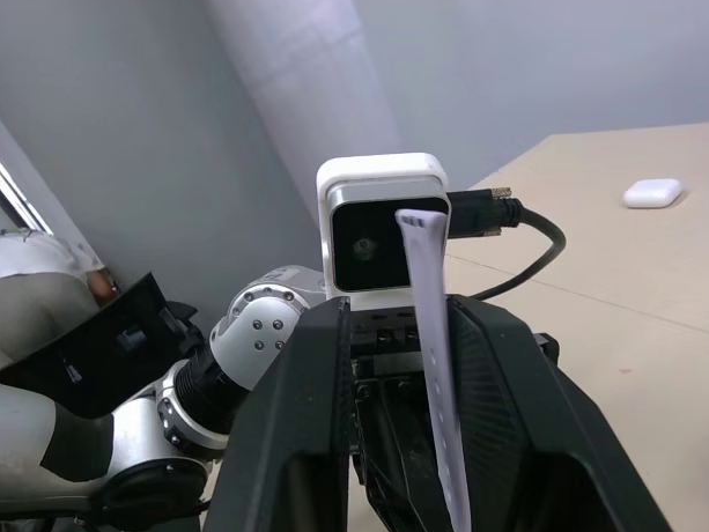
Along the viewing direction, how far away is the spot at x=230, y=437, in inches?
approximately 2.4 inches
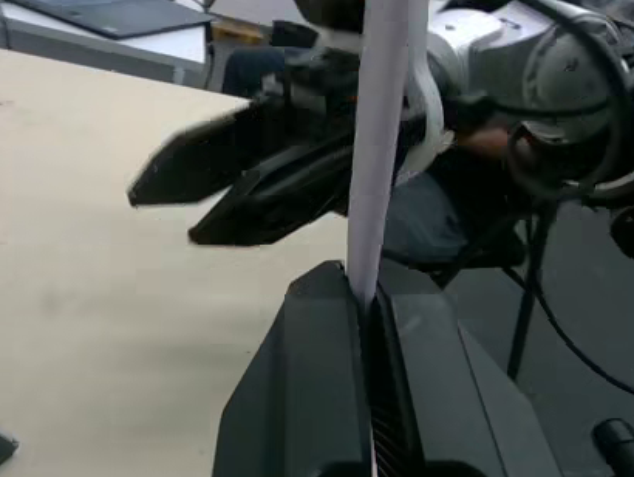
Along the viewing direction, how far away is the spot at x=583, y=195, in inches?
approximately 13.6 inches
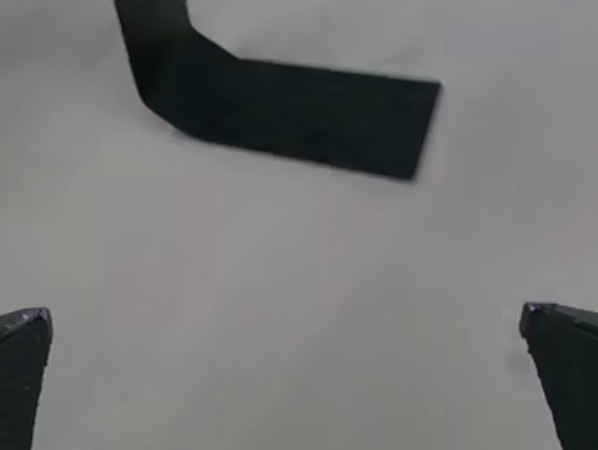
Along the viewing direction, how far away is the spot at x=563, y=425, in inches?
approximately 3.8 inches
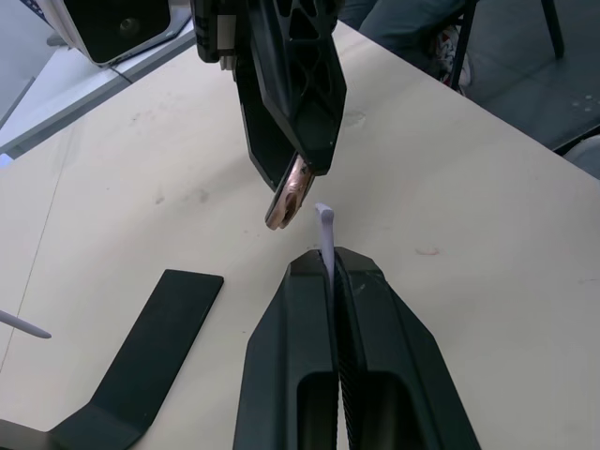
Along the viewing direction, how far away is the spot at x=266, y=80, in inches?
approximately 4.8 inches
